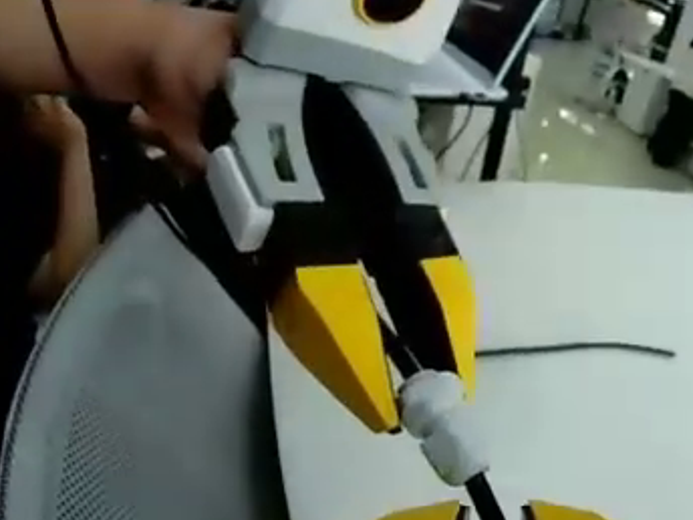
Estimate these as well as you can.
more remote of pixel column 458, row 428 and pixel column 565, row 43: pixel column 565, row 43
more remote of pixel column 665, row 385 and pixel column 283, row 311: pixel column 665, row 385
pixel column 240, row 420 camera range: 32.2 cm
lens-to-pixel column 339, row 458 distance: 30.1 cm
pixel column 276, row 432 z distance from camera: 32.1 cm
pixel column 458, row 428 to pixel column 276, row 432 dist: 24.8 cm
